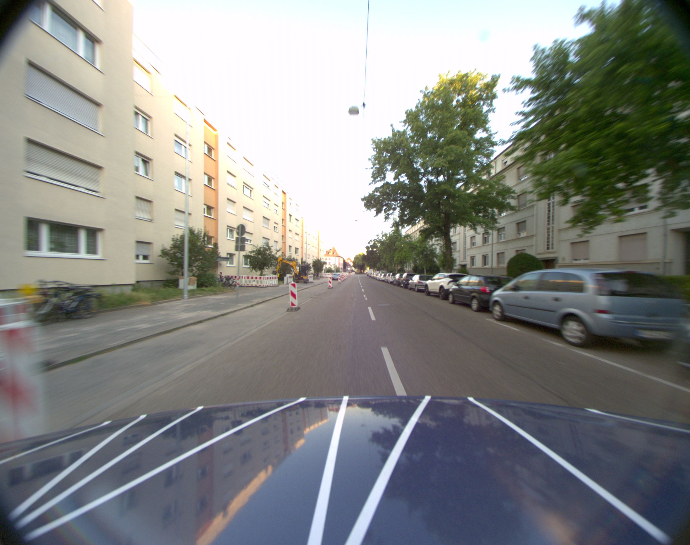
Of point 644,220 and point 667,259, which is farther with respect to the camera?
point 644,220

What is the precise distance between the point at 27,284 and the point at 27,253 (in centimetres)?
131

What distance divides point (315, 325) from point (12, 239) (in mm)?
10596

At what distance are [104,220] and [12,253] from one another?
3.28 m

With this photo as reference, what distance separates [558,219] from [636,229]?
6.45 metres

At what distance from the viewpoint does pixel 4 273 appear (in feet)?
26.2

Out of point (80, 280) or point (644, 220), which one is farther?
point (644, 220)

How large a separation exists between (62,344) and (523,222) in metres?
33.4

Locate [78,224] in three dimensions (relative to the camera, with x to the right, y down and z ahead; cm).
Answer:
(-1098, -207, 992)

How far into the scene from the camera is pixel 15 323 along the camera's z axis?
11.7ft

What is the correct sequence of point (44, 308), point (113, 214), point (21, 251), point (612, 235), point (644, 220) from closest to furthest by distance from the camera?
1. point (44, 308)
2. point (21, 251)
3. point (113, 214)
4. point (644, 220)
5. point (612, 235)

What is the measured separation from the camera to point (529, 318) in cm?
601

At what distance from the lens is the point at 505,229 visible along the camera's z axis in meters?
29.0

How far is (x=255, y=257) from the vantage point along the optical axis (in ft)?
81.4

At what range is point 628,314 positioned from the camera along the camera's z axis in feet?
14.0

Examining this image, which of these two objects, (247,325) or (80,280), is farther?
(80,280)

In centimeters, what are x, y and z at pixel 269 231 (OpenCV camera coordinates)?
(-1080, -608, 3411)

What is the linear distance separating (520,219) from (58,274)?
34.6m

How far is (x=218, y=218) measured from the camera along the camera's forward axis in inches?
899

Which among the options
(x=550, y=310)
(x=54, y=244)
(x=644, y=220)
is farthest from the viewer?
(x=644, y=220)

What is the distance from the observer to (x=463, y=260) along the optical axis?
40.2 metres

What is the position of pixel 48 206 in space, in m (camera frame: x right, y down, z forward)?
(-11.09, -2.54, 9.01)

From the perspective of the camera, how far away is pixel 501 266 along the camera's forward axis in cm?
2933
